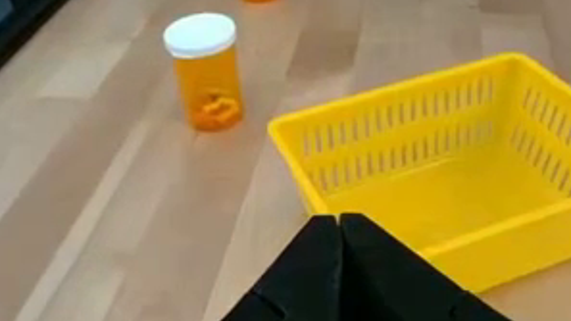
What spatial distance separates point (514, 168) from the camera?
1.153 feet

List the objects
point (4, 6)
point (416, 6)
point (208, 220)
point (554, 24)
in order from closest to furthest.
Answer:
point (208, 220) → point (554, 24) → point (416, 6) → point (4, 6)

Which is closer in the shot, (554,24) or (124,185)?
(124,185)

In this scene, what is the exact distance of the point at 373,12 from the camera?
0.517m

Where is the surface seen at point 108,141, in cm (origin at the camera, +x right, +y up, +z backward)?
(-11.7, 1.3, -40.6)

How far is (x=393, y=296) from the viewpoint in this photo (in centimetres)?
7.5

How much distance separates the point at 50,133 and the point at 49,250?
0.113 metres

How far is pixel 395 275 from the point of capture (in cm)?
8.1

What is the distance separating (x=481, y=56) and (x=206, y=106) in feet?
0.669

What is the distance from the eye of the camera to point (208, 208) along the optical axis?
0.349 metres

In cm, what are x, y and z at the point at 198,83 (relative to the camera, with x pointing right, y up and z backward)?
(-5.5, 4.8, -38.6)

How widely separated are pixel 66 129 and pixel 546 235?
1.002 feet

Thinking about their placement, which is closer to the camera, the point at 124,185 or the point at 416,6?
the point at 124,185

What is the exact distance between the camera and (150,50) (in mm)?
497

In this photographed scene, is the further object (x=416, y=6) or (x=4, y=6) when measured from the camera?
(x=4, y=6)

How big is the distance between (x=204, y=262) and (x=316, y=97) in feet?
0.515

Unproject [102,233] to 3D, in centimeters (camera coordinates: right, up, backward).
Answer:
(-10.0, -4.0, -33.8)

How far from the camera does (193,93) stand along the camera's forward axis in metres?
0.392

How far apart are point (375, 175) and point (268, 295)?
281 millimetres

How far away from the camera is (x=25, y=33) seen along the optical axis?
0.529 metres

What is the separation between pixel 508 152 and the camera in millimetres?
357

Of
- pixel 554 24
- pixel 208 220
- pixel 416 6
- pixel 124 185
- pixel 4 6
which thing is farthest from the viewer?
pixel 4 6

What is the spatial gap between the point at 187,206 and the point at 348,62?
0.179 metres
